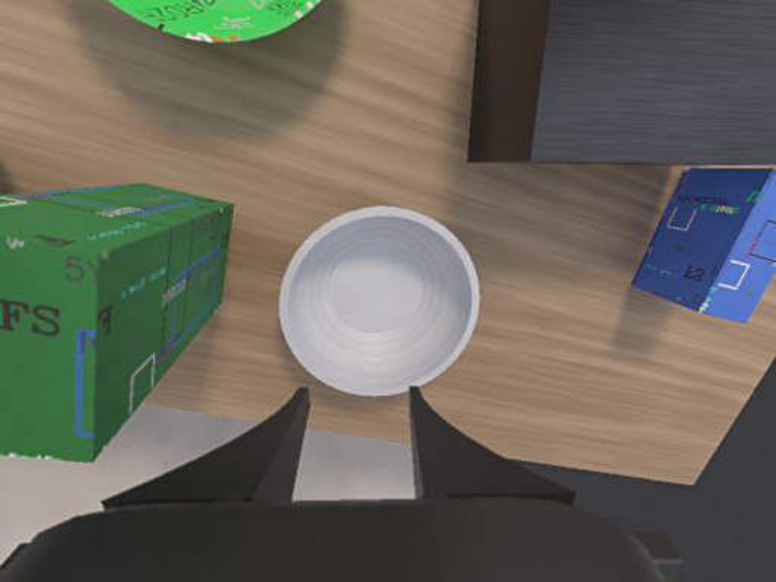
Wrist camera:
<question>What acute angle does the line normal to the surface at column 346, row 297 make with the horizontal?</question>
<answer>90 degrees.</answer>
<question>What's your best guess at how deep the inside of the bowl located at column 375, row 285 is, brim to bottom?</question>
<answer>24 mm.</answer>
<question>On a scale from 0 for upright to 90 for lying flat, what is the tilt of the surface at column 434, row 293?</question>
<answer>55 degrees.</answer>
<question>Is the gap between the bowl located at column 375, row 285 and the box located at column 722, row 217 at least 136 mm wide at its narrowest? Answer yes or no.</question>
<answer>No.</answer>
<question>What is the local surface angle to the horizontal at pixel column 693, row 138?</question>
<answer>0 degrees.</answer>
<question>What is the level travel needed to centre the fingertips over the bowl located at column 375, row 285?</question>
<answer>18 mm.</answer>
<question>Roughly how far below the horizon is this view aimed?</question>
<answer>70 degrees.</answer>
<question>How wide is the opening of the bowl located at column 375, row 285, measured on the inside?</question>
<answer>78 mm.</answer>
